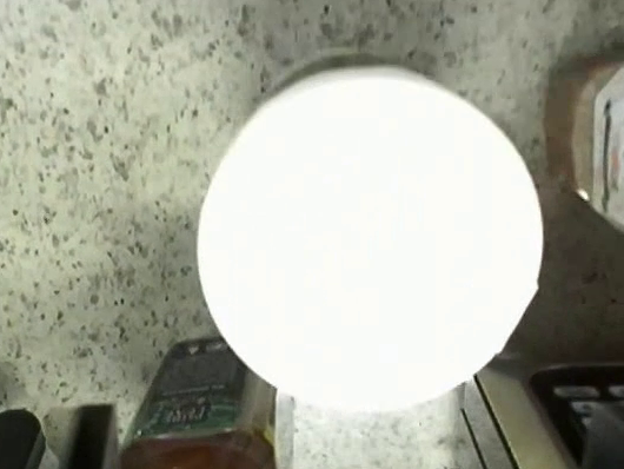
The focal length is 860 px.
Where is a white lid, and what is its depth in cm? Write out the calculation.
Location: (371, 207)
Edge pixels: (281, 389), (456, 96)
Span in pixels = sqrt((456 - 281)^2 + (389 - 96)^2) = 341 px
Physical span: about 8.5 cm
Depth = focal length * physical span / span in pixels = 860 * 8.5 / 341 = 21.4 cm
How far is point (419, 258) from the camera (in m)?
0.215
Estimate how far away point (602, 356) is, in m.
0.432
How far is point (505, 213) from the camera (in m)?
0.208
